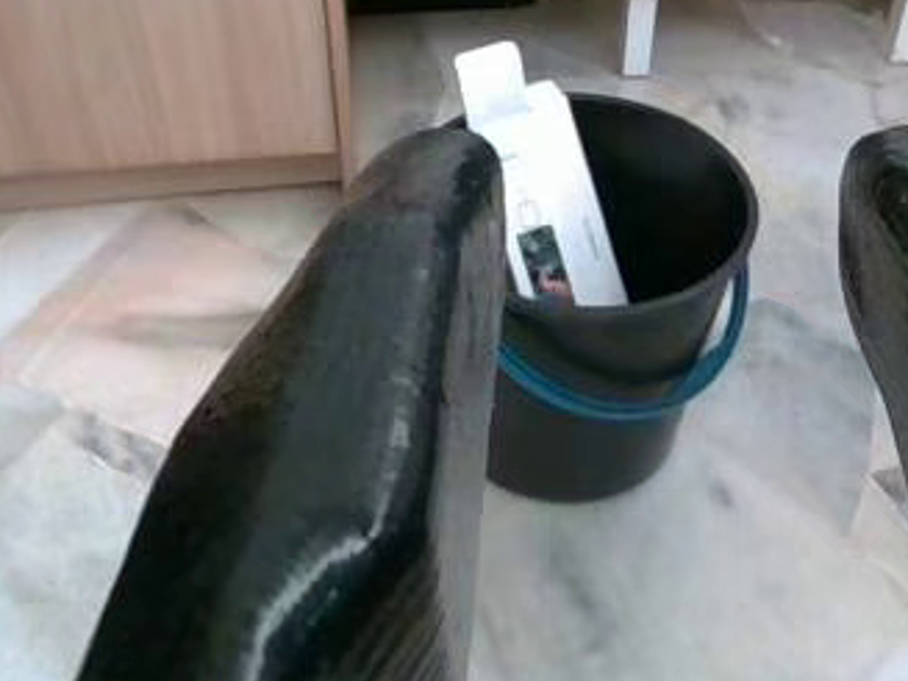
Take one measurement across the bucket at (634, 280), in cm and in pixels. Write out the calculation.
Physical span ≈ 35.4 cm
Endpoints: (565, 501), (685, 120)
Span in pixels = sqrt((685 - 565)^2 + (501 - 120)^2) = 399 px
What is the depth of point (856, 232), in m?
0.094
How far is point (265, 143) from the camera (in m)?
1.245
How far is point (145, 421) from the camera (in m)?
1.066
